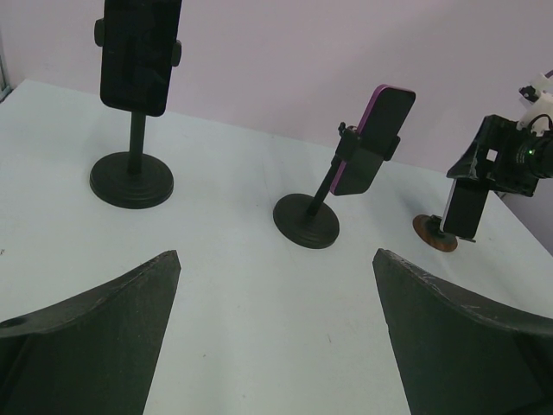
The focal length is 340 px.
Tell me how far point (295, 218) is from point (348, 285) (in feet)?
0.42

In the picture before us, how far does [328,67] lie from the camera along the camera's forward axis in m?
0.65

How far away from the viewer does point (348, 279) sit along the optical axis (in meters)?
0.49

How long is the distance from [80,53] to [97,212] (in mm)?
320

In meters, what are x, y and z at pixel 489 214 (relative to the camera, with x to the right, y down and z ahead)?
(0.502, 0.011, 0.800)

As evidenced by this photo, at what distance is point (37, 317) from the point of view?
78mm

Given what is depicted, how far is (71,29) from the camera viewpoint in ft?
1.78

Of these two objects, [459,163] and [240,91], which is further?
[240,91]

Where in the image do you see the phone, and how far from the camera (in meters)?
(466,212), 0.596 meters

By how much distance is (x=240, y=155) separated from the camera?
2.071 ft

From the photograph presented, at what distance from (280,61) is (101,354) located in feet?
2.06

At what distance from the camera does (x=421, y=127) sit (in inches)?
30.66

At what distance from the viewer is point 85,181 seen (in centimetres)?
46.1

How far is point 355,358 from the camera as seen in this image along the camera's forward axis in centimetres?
40.3

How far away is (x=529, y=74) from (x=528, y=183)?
0.37 meters

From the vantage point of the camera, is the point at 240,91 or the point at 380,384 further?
the point at 240,91

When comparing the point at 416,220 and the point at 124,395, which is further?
the point at 416,220

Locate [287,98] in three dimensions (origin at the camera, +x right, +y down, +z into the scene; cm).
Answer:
(1.6, -22.5, 68.1)
